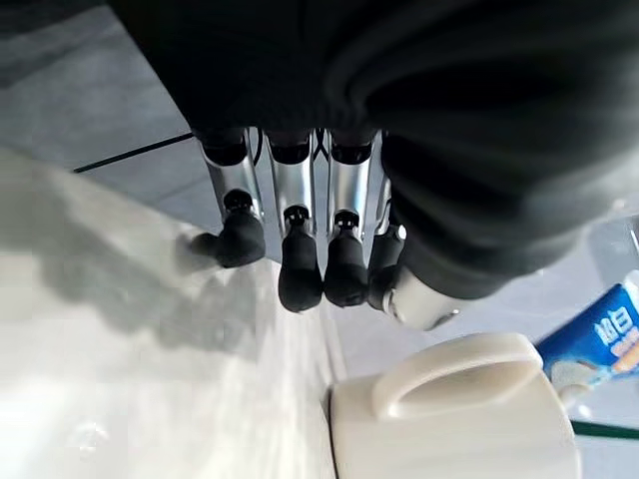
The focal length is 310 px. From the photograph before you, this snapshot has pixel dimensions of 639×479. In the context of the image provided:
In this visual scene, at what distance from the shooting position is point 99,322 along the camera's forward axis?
0.060 metres

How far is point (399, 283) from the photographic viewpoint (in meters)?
0.106

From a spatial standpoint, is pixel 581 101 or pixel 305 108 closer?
pixel 581 101

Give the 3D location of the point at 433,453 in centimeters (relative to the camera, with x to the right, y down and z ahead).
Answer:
(6.7, 12.2, 19.4)

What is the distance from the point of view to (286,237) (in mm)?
150

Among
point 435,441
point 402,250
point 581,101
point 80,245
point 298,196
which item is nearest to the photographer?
point 581,101

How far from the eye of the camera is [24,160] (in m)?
0.056

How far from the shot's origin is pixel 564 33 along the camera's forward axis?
3.6 centimetres

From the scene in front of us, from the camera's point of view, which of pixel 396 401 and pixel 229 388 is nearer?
pixel 229 388

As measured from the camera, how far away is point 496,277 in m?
0.073

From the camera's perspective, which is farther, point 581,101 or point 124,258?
point 124,258

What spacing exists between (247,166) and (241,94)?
0.052 metres

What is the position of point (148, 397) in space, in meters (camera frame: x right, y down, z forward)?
(-0.036, 0.028, 0.063)

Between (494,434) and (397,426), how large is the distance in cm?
5.7

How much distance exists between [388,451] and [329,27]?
0.729 feet

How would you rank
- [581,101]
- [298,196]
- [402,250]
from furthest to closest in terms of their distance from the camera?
[298,196], [402,250], [581,101]

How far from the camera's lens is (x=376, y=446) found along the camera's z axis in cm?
20.0

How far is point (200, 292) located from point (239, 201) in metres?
0.046

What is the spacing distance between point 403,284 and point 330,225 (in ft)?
0.203

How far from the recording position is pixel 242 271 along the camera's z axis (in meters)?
0.133

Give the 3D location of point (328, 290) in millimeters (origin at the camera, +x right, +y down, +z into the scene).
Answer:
(1, 14, 131)

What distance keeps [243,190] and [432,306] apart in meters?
0.085

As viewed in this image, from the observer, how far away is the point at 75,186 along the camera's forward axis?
0.213 ft
